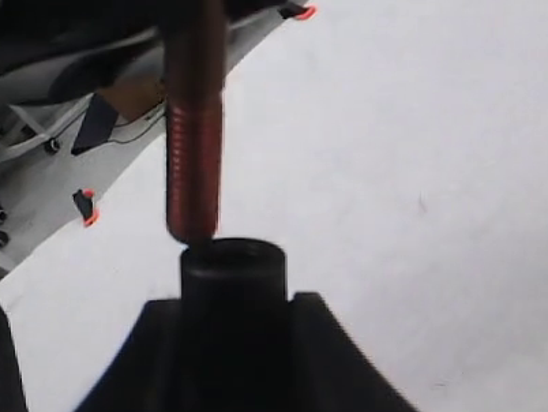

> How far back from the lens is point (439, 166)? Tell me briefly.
0.450 m from the camera.
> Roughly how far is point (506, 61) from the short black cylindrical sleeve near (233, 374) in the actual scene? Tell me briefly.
~0.429 m
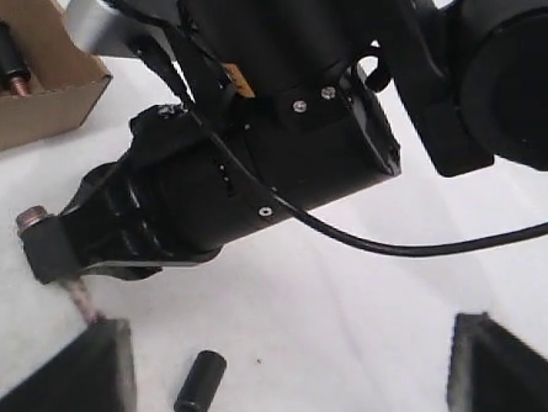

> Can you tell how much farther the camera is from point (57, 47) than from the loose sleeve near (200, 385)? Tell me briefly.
Roughly 0.050 m.
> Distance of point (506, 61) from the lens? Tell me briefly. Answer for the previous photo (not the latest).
I'd estimate 0.478 m.
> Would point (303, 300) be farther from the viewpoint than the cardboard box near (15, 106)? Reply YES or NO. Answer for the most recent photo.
YES.
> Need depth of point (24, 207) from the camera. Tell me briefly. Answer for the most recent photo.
I'd estimate 0.322 m.
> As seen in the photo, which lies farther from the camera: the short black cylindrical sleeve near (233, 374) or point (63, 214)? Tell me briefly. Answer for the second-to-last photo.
Point (63, 214) is further away.
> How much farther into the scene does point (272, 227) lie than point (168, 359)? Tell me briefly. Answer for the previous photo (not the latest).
I'd say 0.409 m.
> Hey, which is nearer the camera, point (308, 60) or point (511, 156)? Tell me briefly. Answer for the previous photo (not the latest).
Point (511, 156), I think.
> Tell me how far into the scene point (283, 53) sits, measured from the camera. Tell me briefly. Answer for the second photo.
Around 0.192 m.
